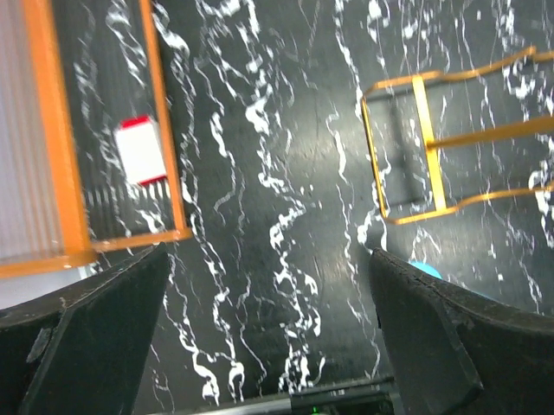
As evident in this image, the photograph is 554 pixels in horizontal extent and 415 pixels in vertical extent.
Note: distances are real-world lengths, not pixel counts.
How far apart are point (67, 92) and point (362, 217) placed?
401 millimetres

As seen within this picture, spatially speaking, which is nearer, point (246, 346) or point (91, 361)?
point (91, 361)

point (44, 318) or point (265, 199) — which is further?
point (265, 199)

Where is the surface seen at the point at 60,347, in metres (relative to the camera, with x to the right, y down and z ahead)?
(-0.046, 0.030, 0.073)

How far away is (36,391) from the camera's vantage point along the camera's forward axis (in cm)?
6.8

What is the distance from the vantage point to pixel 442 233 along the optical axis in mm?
413

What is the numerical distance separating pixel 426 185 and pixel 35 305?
1.360 ft

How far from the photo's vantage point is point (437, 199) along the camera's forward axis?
367 mm

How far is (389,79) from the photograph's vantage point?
40.4 cm

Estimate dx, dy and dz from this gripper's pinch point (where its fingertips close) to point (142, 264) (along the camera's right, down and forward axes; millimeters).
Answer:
(-44, 1, -29)

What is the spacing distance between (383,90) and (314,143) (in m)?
0.103

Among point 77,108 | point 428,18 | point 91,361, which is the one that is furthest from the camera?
point 77,108

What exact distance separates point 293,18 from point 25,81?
0.327 m

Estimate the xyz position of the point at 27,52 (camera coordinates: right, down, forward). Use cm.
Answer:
(-28.5, -18.5, 39.2)

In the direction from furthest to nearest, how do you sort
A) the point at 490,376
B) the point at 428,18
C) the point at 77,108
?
the point at 77,108 → the point at 428,18 → the point at 490,376

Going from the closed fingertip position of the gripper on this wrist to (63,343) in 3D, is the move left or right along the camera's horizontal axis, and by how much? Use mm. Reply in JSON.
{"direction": "left", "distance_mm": 44}

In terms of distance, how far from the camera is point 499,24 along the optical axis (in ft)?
1.291

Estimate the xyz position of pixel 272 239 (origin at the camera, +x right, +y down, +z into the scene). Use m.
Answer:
(0.002, 0.036, 0.426)

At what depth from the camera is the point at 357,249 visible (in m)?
0.421

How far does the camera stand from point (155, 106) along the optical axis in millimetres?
420

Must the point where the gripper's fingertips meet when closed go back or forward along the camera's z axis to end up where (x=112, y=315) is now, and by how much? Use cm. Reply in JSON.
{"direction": "back", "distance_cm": 5.2}

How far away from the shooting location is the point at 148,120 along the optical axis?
0.406m

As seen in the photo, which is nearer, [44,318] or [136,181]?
[44,318]

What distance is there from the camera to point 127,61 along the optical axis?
419 mm

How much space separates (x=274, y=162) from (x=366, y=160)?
0.366 ft

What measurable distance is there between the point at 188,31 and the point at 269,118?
0.147 m

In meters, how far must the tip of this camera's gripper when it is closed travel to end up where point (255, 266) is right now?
0.285
